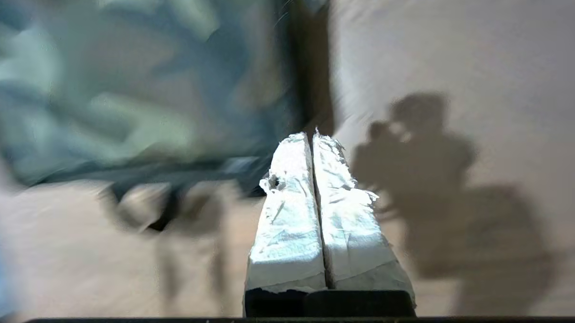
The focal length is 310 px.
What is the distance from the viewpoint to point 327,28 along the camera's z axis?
0.40 meters

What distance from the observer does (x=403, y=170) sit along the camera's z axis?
420 millimetres

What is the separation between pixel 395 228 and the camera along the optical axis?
1.429 feet

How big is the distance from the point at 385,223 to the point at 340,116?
0.16 meters

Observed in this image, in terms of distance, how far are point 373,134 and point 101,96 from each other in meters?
0.32

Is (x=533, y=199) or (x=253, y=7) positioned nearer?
(x=253, y=7)

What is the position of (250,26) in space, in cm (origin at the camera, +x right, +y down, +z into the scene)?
(-2.9, -10.6, 24.0)

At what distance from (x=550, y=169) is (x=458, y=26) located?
0.705 feet

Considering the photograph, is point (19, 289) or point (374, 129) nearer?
point (374, 129)

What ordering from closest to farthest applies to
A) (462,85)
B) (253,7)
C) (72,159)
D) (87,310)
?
(253,7) < (72,159) < (462,85) < (87,310)

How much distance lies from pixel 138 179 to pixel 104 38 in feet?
0.43

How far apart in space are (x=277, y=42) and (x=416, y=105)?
9.46 inches

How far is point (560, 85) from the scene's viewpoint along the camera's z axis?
0.37 metres

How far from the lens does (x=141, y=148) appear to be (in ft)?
0.96

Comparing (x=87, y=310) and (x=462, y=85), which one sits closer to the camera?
(x=462, y=85)

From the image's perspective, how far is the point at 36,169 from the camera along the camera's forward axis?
0.31 metres

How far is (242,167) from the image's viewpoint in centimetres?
28.1

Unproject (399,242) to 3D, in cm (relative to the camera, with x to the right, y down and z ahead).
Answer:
(15.9, 11.5, 43.8)

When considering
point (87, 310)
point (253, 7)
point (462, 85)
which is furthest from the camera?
point (87, 310)

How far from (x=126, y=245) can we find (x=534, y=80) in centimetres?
64.4

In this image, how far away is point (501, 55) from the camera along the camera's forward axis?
0.38 meters

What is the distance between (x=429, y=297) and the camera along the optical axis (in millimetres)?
445

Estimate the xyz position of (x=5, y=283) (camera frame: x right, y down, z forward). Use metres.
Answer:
(-0.536, 0.232, 0.566)
